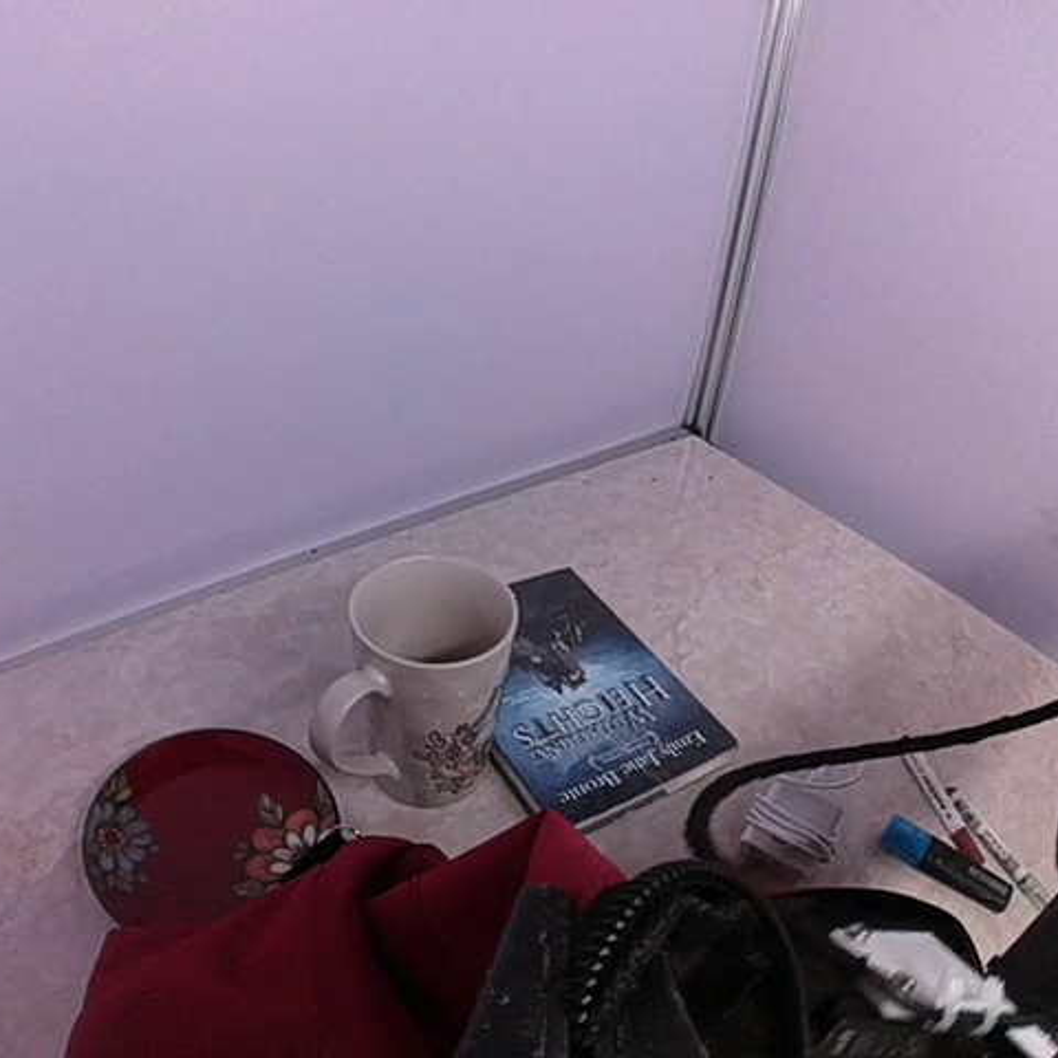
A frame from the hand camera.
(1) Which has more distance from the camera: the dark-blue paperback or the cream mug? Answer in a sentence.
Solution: Out of the cream mug and the dark-blue paperback, the one further from the camera is the dark-blue paperback.
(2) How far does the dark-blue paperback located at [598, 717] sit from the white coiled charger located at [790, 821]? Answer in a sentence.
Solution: The segment joining the white coiled charger and the dark-blue paperback has a length of 0.149m.
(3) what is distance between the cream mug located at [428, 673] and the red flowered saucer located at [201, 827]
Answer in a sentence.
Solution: Between the cream mug and the red flowered saucer, the distance is 0.189m.
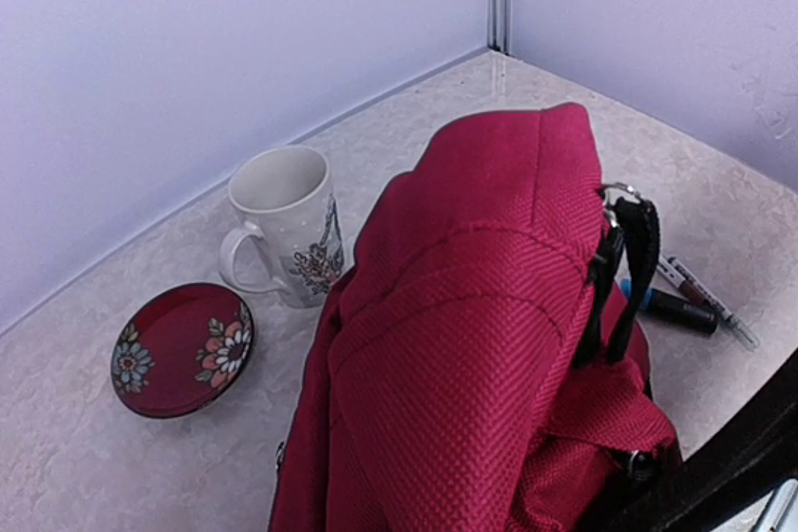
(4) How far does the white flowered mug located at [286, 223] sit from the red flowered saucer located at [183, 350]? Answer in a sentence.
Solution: The segment joining the red flowered saucer and the white flowered mug has a length of 0.182m.
